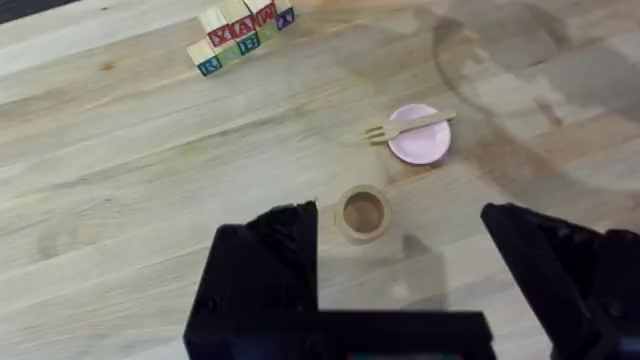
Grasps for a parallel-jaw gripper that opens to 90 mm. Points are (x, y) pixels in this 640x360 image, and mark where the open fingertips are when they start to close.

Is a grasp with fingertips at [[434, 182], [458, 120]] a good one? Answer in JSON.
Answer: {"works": false, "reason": "slips"}

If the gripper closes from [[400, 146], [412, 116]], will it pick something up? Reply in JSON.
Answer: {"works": false, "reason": "too_narrow"}

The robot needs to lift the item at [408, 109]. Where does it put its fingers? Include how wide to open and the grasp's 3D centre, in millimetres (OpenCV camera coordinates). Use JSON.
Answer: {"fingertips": [[383, 119], [448, 153]], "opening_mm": 90, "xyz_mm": [124, -60, 460]}

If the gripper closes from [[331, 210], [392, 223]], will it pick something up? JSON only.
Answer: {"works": true}

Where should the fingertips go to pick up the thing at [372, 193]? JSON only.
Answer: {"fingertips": [[330, 200], [393, 233]]}

